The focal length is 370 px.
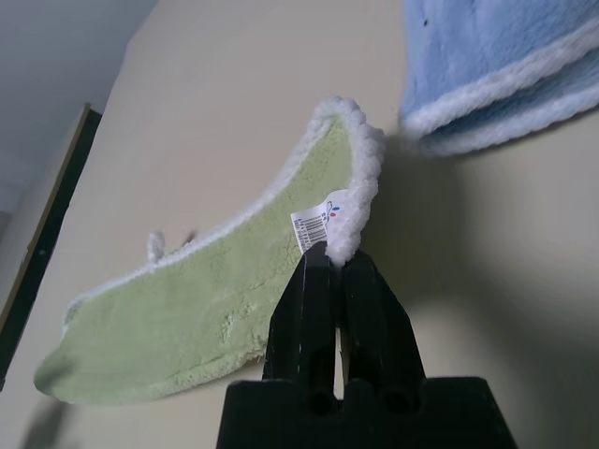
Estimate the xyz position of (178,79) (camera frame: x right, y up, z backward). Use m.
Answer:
(-0.196, 0.250, -0.626)

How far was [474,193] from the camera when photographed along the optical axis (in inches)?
6.95

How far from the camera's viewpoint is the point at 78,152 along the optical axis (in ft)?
4.828

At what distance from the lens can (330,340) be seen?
0.084 metres

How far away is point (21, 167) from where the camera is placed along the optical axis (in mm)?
1757

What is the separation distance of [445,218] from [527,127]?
0.174 ft

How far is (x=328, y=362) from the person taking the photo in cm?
8.3

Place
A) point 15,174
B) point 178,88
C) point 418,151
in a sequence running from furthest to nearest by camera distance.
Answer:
point 15,174
point 178,88
point 418,151

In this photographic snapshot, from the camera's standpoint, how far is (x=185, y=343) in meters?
0.249

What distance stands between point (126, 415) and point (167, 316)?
0.389ft

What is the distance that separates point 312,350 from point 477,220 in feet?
0.408

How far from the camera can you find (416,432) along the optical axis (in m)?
0.057

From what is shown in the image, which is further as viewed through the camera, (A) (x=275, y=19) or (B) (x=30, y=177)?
(B) (x=30, y=177)

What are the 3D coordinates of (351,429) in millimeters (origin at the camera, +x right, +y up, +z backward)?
(9, -32, -58)

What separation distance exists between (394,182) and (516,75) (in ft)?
0.269

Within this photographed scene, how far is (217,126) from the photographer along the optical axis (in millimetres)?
423

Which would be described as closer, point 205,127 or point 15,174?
point 205,127

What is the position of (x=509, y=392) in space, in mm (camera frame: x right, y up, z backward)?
(81, -63, -137)

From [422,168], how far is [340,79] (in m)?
0.126

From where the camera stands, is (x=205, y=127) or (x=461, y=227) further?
(x=205, y=127)

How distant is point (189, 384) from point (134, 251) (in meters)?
0.259

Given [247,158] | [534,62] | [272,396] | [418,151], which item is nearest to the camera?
[272,396]

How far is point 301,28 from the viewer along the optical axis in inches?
14.59
